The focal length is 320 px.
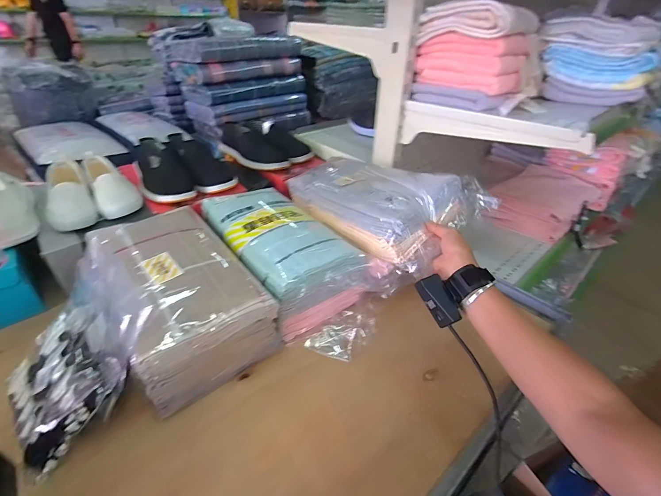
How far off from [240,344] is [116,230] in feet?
1.032

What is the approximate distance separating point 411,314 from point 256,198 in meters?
0.393

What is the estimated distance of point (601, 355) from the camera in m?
1.350

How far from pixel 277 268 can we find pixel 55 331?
0.323 meters

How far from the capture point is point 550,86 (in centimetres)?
69.2

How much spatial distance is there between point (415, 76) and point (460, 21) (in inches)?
4.84

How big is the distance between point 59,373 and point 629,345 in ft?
6.277

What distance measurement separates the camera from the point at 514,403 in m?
0.446

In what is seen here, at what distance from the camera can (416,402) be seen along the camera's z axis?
46.5 cm

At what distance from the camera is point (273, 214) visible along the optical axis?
0.622 meters

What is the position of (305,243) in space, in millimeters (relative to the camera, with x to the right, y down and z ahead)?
(-41, -8, 542)

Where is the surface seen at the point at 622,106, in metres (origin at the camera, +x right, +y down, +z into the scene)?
(0.591, -0.286, 0.653)

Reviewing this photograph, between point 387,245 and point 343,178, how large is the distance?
20.3cm

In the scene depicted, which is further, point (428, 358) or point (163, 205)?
point (163, 205)

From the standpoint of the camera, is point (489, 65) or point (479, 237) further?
point (479, 237)

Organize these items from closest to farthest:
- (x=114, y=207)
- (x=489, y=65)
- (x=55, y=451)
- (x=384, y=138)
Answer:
(x=55, y=451) → (x=489, y=65) → (x=114, y=207) → (x=384, y=138)

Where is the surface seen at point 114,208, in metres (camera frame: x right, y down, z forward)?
(-0.421, -0.077, 0.630)

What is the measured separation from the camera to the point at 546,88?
70.1cm

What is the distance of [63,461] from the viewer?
15.16 inches

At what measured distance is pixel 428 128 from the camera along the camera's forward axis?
0.675m

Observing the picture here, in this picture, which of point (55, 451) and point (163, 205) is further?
point (163, 205)

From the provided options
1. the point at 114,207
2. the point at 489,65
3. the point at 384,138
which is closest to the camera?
the point at 489,65

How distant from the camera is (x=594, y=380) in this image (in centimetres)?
33.8
